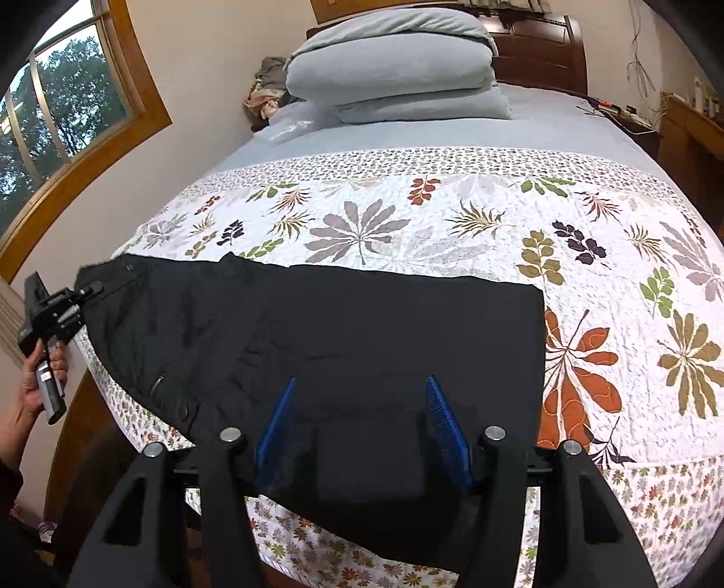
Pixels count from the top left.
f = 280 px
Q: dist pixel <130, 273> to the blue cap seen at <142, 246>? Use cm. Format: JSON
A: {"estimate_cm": null}
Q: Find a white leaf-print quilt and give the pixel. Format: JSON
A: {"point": [453, 217]}
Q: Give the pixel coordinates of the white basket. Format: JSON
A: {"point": null}
